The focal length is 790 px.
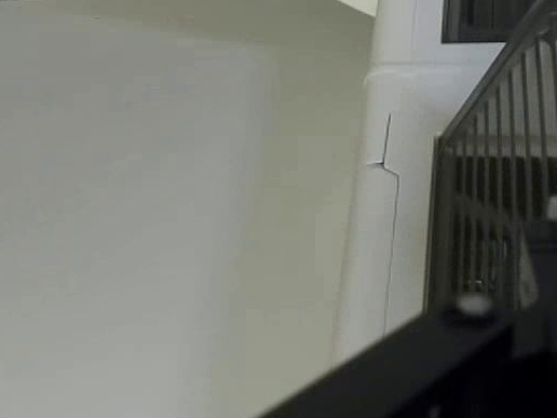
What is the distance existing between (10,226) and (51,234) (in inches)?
2.11

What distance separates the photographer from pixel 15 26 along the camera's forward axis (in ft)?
3.731

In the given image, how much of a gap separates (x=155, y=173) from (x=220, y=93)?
123 millimetres

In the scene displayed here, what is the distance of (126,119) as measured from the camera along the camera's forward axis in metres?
0.987

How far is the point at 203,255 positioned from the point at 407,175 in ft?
1.594

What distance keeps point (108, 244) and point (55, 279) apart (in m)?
0.061

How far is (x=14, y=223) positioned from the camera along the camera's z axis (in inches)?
37.38

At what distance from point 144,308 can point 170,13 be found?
42.2 centimetres

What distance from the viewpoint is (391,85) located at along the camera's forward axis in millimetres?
420

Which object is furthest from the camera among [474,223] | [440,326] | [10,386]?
[10,386]

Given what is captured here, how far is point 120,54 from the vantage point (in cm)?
105.2

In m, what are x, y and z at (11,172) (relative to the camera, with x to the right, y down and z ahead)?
(-0.299, -0.045, 0.992)

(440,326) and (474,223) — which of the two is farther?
(474,223)

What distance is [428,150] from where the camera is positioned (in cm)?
39.2

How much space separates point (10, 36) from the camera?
112.8 cm

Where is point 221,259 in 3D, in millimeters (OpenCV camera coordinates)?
(-54, 51, 840)

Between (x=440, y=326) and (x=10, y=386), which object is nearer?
(x=440, y=326)

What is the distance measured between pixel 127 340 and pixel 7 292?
0.159 metres

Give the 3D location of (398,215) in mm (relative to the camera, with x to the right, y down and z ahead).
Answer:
(58, 3, 379)

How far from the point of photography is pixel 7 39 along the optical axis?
112.8 cm

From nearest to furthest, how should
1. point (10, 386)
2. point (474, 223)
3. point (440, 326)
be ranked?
point (440, 326) < point (474, 223) < point (10, 386)

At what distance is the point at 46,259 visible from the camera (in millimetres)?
907
